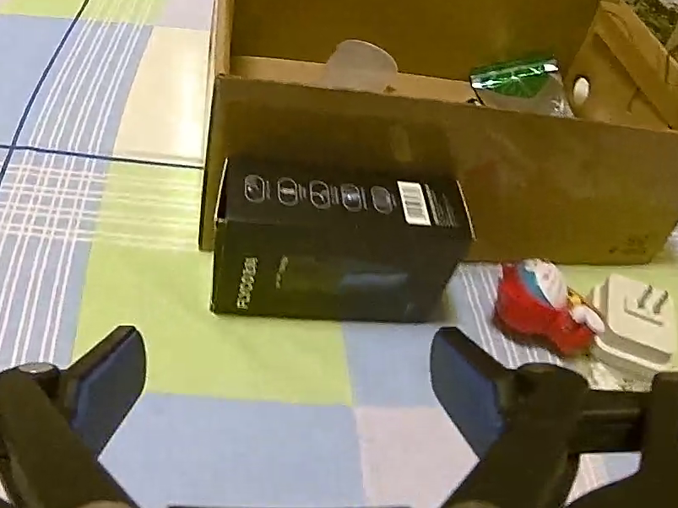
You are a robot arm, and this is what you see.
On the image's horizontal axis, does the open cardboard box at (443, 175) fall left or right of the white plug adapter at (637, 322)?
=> left
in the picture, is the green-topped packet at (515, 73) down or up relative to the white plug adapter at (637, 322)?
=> up
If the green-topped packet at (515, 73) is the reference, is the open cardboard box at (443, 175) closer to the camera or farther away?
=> closer
